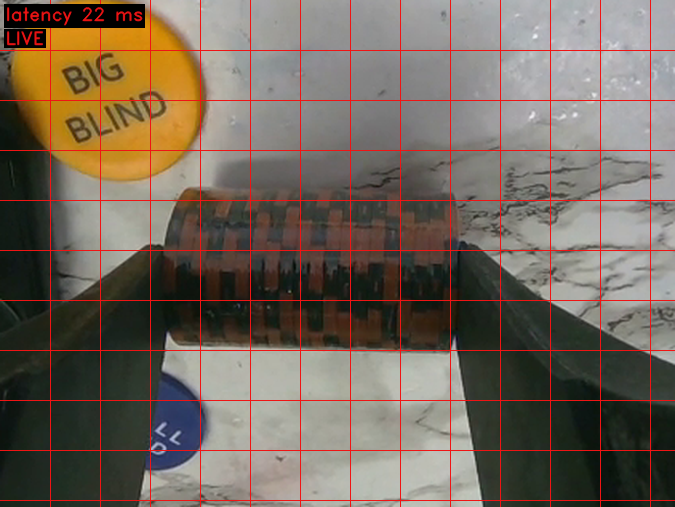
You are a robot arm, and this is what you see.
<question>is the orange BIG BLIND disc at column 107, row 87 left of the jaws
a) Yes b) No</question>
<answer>a</answer>
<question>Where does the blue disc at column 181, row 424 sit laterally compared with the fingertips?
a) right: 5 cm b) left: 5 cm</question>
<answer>b</answer>
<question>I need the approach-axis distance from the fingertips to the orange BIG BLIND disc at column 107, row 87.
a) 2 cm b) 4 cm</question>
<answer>b</answer>
